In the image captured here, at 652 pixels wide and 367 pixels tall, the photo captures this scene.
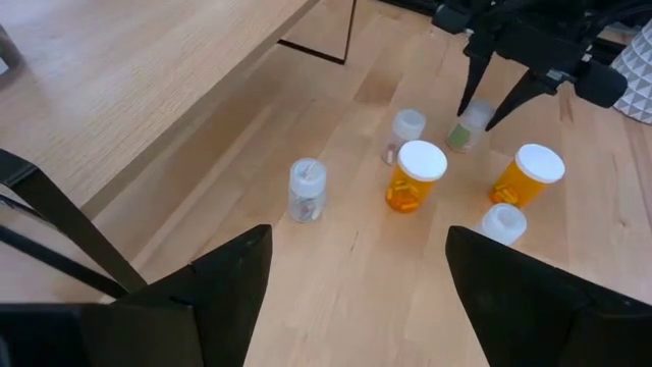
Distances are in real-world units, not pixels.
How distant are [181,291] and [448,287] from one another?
295 millimetres

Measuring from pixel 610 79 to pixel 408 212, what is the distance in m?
0.211

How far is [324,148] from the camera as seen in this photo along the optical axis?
39.3cm

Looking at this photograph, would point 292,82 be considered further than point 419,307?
Yes

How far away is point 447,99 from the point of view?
1.586 ft

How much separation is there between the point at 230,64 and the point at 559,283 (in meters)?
0.221

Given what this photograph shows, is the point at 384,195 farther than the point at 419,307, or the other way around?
the point at 384,195

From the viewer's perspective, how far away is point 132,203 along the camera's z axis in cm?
32.0

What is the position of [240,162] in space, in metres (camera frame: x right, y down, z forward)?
(-0.097, -0.027, 0.365)

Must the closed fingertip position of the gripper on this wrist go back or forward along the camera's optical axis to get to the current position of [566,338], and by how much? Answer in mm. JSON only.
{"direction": "back", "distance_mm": 53}

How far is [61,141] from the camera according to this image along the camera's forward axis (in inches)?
6.66

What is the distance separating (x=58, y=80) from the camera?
0.195 meters

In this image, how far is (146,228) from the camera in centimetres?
30.7

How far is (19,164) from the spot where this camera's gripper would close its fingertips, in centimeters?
12.8

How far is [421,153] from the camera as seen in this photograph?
311 millimetres

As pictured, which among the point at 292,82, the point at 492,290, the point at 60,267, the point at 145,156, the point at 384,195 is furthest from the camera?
the point at 292,82

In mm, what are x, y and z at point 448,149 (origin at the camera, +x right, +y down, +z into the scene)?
(153, -48, 419)

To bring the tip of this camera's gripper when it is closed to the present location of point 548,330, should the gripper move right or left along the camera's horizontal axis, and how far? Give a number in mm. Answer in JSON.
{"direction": "right", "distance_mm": 31}

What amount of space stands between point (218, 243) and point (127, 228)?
3.34 inches

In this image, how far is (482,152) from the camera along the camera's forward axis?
1.395 ft

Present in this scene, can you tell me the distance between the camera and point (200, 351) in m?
0.064

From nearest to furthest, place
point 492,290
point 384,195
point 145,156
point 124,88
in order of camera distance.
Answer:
point 492,290 → point 145,156 → point 124,88 → point 384,195

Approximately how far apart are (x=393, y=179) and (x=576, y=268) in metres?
0.210

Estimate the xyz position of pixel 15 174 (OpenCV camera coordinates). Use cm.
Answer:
(-11.4, -0.4, 11.9)

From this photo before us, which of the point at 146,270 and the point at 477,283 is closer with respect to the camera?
the point at 477,283

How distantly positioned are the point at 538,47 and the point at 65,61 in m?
0.357

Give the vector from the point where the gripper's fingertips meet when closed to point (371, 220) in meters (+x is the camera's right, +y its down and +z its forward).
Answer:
(0.034, 0.016, 0.232)
